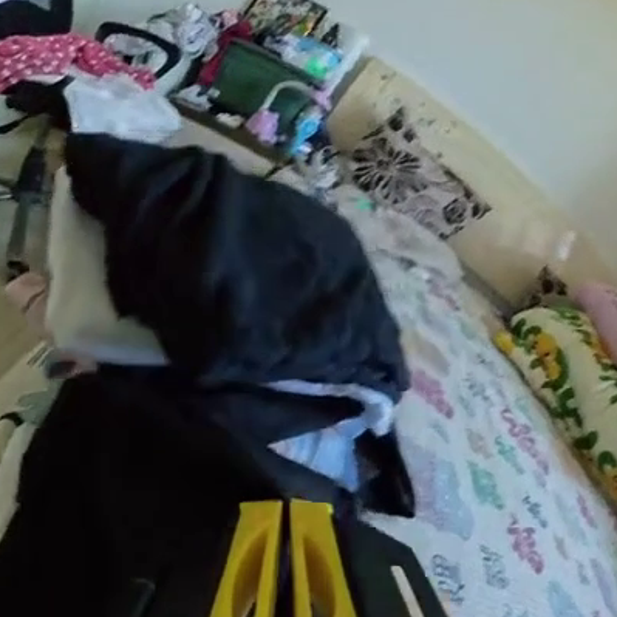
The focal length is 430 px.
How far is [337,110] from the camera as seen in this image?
7.886ft

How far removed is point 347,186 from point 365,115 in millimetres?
550

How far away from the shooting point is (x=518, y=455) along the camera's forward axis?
42.13 inches

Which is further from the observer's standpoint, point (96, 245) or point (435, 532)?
point (435, 532)

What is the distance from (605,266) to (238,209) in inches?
117.68

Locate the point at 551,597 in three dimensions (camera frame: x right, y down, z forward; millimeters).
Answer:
(520, 531, 668)

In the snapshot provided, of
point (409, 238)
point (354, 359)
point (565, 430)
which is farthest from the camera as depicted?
point (409, 238)

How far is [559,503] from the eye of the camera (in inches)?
40.57

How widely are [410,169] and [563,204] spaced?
3.487 feet

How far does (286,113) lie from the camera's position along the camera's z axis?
7.043 feet

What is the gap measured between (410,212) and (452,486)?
66.80 inches

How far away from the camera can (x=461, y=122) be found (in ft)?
8.011

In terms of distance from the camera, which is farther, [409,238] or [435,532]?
[409,238]

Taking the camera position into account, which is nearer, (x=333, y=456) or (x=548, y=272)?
(x=333, y=456)

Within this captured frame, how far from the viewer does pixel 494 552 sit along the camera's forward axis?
667mm

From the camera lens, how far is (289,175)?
6.367ft

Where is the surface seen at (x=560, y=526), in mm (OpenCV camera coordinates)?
(676, 500, 926)

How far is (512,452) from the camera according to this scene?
106.0 centimetres

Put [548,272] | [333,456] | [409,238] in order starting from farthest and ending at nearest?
[548,272] > [409,238] > [333,456]

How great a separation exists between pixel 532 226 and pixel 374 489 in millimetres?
2445

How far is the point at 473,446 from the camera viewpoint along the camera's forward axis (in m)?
0.933

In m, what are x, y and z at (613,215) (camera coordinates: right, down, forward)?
(1.872, -0.759, 2.477)
